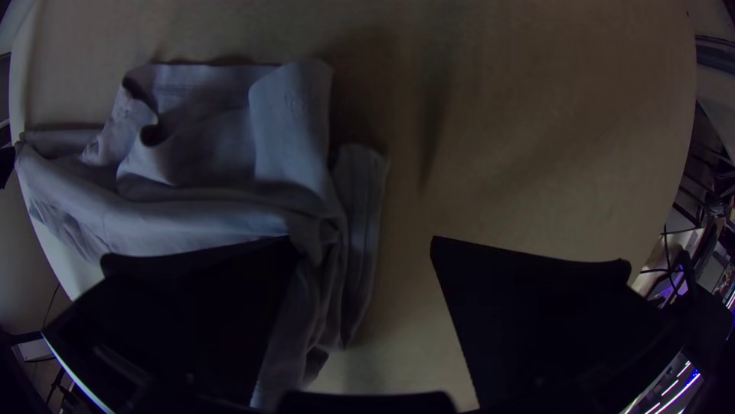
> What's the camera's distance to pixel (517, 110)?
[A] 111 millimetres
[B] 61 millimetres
[A] 111 millimetres
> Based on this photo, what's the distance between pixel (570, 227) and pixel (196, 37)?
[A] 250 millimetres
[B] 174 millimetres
[A] 250 millimetres
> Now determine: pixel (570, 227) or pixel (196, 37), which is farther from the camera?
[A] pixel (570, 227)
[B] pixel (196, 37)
[A] pixel (570, 227)
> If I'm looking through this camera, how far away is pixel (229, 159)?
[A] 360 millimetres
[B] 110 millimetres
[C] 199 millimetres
[B] 110 millimetres
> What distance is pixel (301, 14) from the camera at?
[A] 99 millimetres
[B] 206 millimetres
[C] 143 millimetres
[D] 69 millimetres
[A] 99 millimetres
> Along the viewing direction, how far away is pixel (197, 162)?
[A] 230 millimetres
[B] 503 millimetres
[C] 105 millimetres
[C] 105 millimetres
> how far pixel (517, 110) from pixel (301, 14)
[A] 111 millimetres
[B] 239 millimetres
[A] 111 millimetres
